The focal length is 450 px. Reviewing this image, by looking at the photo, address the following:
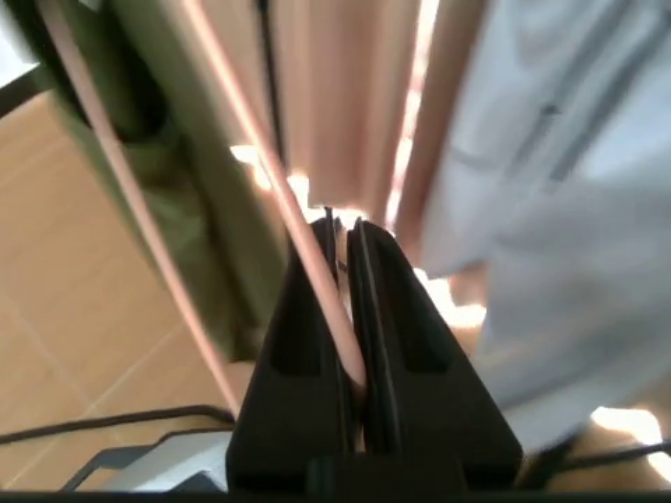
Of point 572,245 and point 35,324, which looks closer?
point 572,245

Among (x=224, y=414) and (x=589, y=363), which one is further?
(x=224, y=414)

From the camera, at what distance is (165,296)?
45.87 inches

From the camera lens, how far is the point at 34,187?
1341 millimetres

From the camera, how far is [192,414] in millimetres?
1030

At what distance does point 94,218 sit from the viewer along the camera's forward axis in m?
1.286

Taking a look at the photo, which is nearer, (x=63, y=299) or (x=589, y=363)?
(x=589, y=363)

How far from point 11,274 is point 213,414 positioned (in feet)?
2.342

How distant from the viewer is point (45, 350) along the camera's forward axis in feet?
3.641

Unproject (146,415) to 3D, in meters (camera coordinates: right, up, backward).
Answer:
(-0.439, -0.381, -1.029)

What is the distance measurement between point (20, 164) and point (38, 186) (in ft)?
0.409

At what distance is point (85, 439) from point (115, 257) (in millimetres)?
468

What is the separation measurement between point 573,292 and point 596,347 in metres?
0.044

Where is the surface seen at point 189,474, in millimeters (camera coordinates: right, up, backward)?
(-240, -367, -733)

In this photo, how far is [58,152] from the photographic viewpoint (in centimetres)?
140.0

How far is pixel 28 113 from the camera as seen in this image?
4.849 feet

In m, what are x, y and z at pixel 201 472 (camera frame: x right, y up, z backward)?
(-0.222, -0.368, -0.741)

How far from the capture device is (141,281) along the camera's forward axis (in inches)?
46.81

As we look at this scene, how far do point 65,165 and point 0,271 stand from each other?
0.374 meters

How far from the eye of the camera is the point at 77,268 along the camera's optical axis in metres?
1.212

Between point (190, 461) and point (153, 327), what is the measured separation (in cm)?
47.4
